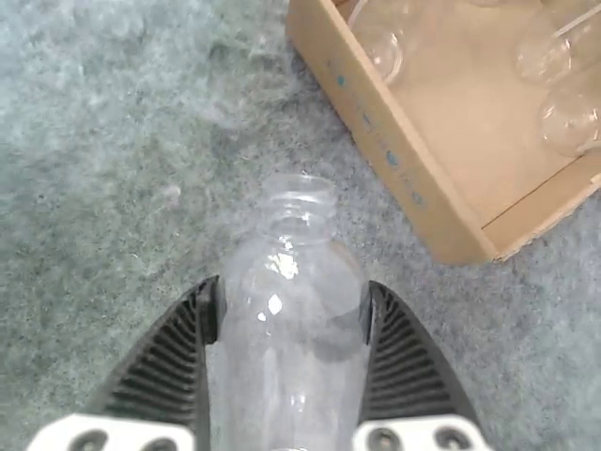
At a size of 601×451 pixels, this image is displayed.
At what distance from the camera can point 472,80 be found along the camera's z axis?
0.259 meters

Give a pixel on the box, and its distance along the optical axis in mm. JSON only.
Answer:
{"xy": [413, 179], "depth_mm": 201}

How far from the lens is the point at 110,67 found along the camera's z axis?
226 millimetres

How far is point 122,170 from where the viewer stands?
0.720 feet

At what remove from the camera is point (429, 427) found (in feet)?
0.252

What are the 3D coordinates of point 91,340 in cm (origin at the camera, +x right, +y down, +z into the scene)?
(-10.7, 5.6, 20.7)

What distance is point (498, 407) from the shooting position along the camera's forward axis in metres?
0.238

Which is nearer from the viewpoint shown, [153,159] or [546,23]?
[153,159]

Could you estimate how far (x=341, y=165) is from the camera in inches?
9.42

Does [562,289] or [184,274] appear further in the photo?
[562,289]

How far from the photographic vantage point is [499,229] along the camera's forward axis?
0.721 feet

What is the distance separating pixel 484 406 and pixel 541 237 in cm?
10.3

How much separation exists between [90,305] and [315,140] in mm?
144

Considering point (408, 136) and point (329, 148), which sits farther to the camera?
point (329, 148)

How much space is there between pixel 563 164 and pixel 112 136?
0.262 metres

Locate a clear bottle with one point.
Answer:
(296, 311)

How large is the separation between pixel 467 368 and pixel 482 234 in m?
0.096

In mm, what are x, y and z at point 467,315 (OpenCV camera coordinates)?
(89, 50, 241)

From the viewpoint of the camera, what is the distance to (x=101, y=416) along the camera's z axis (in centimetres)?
7.7
